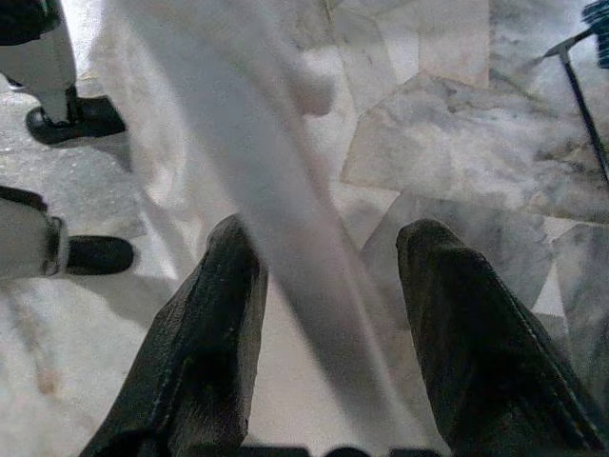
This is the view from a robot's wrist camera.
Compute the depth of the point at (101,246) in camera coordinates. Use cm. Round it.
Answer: Estimated at 64 cm.
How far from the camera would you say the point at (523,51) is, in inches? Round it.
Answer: Close to 39 in.
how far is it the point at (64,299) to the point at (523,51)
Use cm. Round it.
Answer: ~118 cm
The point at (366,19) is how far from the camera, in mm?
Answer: It's roughly 875 mm from the lens.
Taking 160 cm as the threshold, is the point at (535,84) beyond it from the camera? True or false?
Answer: false
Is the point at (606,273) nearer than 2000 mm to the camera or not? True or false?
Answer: true
